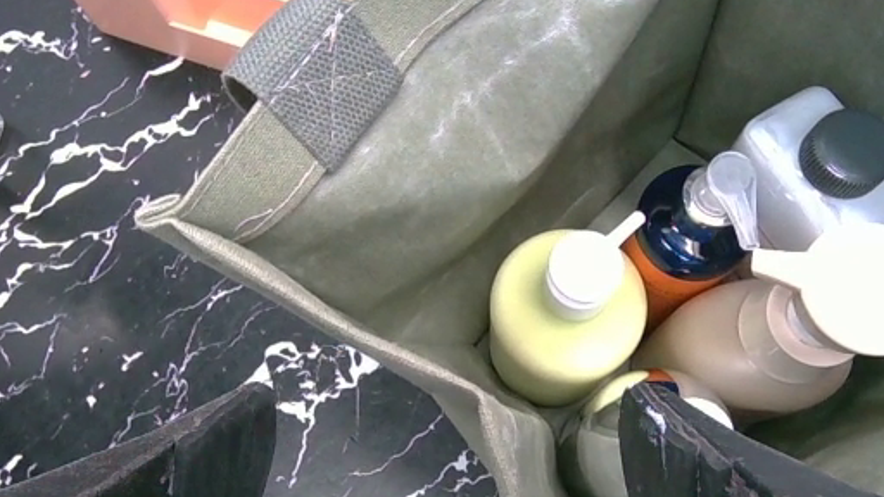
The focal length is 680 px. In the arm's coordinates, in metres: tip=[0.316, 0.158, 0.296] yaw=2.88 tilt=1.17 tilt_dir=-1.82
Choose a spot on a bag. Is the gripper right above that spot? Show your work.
Bag: pixel (451, 140)
Spot straight below the gripper: (472, 478)
Offset right in the picture ≈ -0.004 m
Offset up in the picture ≈ 0.103 m
Picture right, in the arm's axes = (cos(yaw), sin(yaw)) = (cos(2.88), sin(2.88)) = (-0.966, 0.259)
Picture up, in the arm's axes = (-sin(yaw), cos(yaw)) = (-0.259, -0.966)
Move = offset right × picture right + offset up × picture up = -0.004 × (-0.966, 0.259) + 0.103 × (-0.259, -0.966) = (-0.023, -0.101) m
Goal = tip + move = (0.316, 0.158) + (-0.023, -0.101) = (0.293, 0.057) m
Length of the move = √((-0.023)² + (-0.101)²) = 0.104 m
Lined up (within 0.02 m)? 0.104 ≥ 0.02, so no
